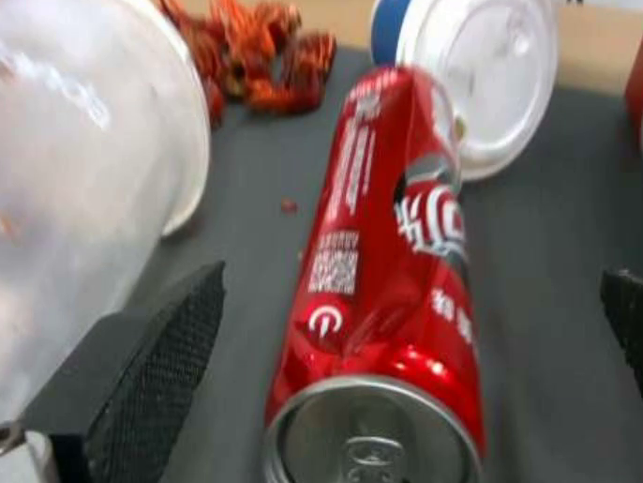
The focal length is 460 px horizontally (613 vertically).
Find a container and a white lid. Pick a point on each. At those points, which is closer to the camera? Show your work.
Container: pixel (376, 420), depth: about 10.7 cm
White lid: pixel (479, 26), depth: about 21.9 cm
Compare the depths: 10.7 < 21.9
Closer to the camera: container
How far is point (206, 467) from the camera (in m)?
0.141
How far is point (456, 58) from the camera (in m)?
0.220
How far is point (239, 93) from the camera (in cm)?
30.1
